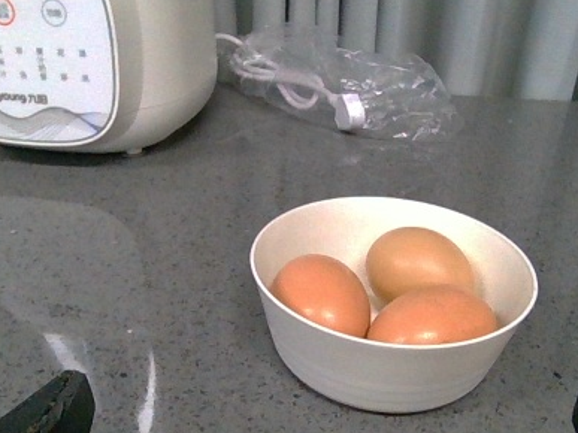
Along where the gripper points, the separation between its tips and the egg at pixel [314, 285] is thirteen centimetres.
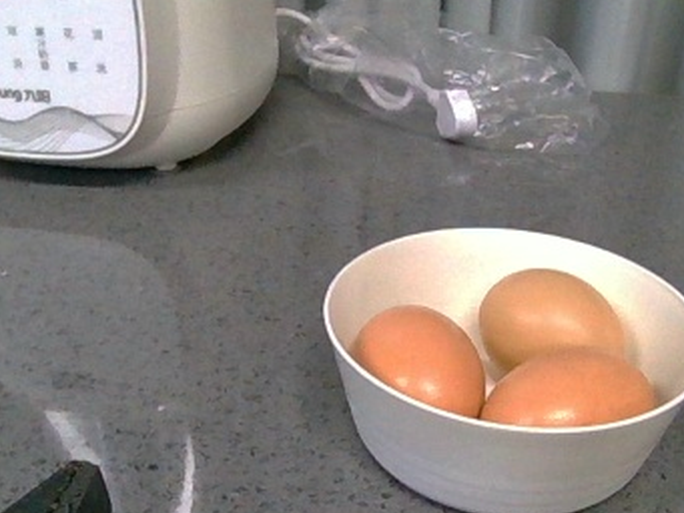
Along where the gripper points, the separation between its tips and the white bowl at pixel [478, 467] is nine centimetres.
